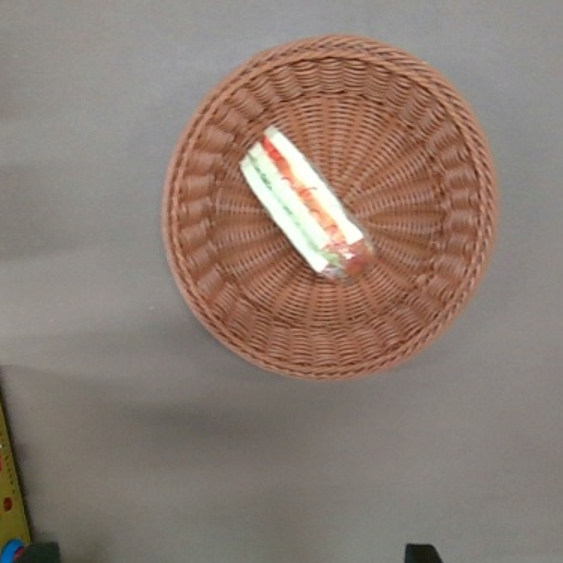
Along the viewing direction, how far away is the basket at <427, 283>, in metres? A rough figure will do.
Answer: 0.56 m.
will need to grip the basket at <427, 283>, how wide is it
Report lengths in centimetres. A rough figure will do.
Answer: Something like 29 cm.
